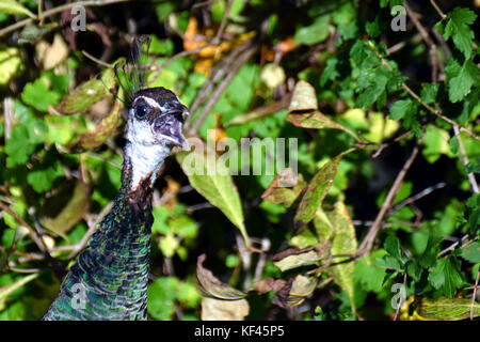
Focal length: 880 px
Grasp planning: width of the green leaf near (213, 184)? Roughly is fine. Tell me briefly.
From the image, the width of the green leaf near (213, 184) is estimated at 3cm.
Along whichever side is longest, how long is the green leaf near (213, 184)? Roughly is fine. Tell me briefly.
At full length, the green leaf near (213, 184) measures close to 11cm.
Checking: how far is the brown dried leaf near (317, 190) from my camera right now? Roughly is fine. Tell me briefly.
The range from the camera to the brown dried leaf near (317, 190) is 78cm.
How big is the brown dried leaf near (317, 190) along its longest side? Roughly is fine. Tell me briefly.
Lengthwise, the brown dried leaf near (317, 190) comes in at around 9cm.
